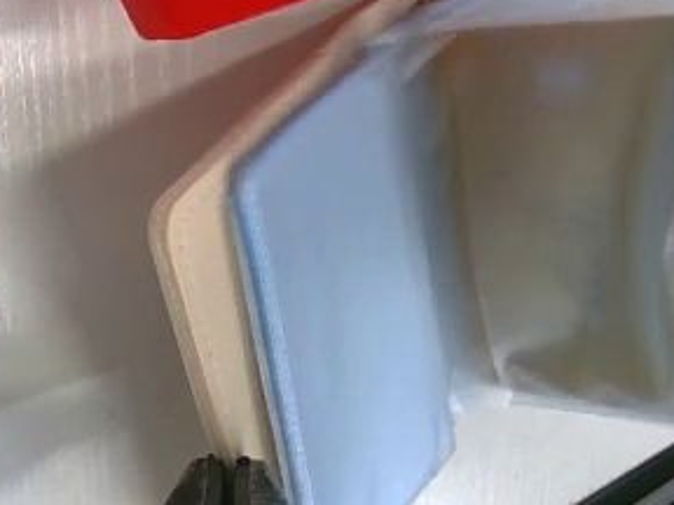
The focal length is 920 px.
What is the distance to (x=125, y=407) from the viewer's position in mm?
163

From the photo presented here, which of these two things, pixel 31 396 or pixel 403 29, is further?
pixel 403 29

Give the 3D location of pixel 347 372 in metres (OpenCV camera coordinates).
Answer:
(0.001, 0.023, 0.173)

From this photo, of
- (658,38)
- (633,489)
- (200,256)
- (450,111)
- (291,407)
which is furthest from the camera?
(633,489)

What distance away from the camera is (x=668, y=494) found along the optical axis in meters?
0.362

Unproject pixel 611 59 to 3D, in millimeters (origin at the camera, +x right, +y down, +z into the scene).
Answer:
(51, -36, 186)

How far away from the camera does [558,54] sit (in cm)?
19.1

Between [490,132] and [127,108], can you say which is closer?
[127,108]

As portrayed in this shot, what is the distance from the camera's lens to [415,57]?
0.191 meters

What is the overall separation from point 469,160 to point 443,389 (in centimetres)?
5.2

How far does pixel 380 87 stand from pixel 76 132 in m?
0.061

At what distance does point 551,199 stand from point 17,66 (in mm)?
113

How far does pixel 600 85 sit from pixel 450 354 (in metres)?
0.065

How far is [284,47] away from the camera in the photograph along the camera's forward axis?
0.175 meters

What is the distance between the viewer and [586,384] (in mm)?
212

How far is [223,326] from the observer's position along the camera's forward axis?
140mm

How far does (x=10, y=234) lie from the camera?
13.9cm

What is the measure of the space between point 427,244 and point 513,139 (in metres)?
0.028

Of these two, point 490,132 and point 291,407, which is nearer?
point 291,407

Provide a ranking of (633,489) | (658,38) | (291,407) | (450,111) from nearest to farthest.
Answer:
(291,407) < (658,38) < (450,111) < (633,489)

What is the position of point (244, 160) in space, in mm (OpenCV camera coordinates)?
(-15, -14, 144)

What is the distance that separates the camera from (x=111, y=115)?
15.0cm

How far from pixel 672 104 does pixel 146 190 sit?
10.1cm
